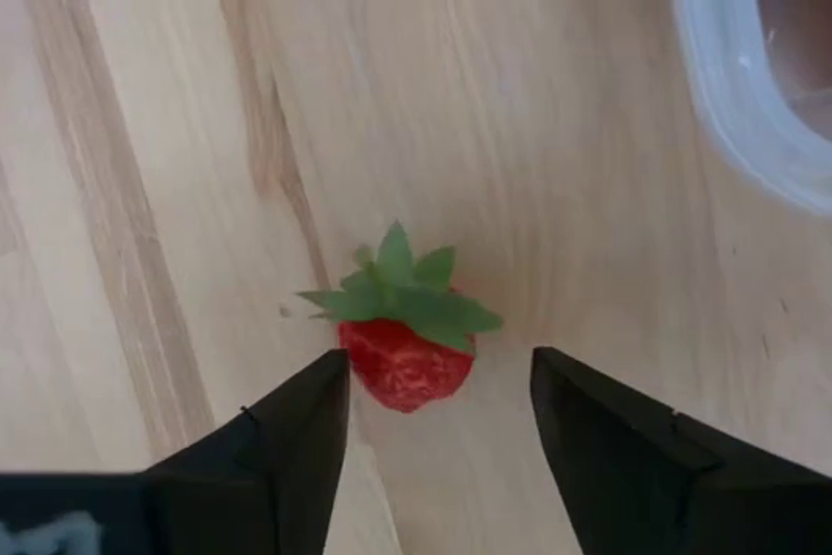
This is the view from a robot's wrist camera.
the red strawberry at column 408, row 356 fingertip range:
0.8 centimeters
